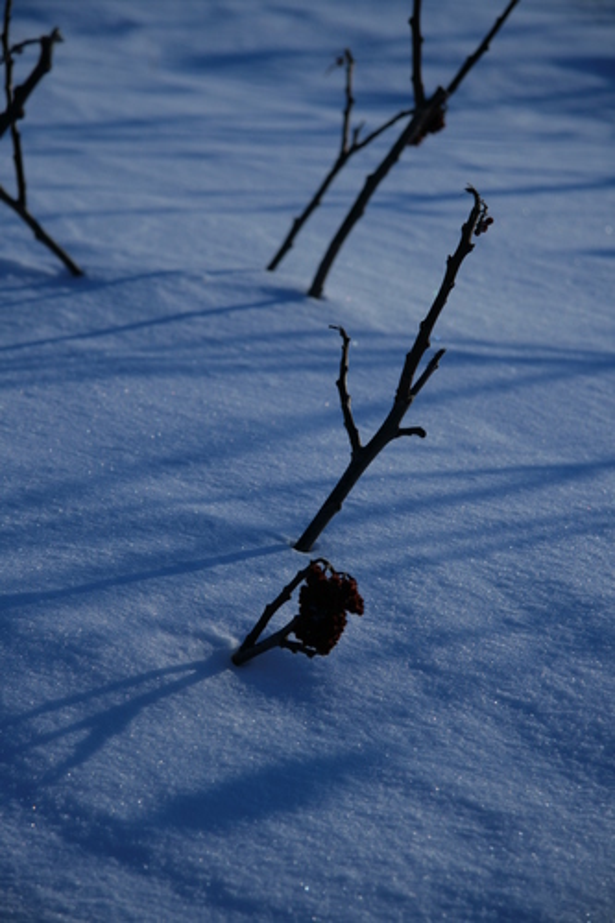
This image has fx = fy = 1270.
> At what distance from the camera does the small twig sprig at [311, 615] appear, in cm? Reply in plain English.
The small twig sprig at [311, 615] lies at roughly 138.1 centimetres from the camera.
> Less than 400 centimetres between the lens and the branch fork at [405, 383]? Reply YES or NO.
YES
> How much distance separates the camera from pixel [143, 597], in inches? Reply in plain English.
Along the camera's viewing axis, pixel [143, 597] is 59.9 inches out.
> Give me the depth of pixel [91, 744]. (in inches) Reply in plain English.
Pixel [91, 744] appears at a camera distance of 52.8 inches.
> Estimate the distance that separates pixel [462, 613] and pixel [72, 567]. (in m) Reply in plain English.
The distance separating pixel [462, 613] and pixel [72, 567] is roughly 0.481 metres.
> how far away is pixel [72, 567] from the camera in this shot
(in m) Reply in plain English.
The estimated depth of pixel [72, 567] from the camera is 1.550 metres.
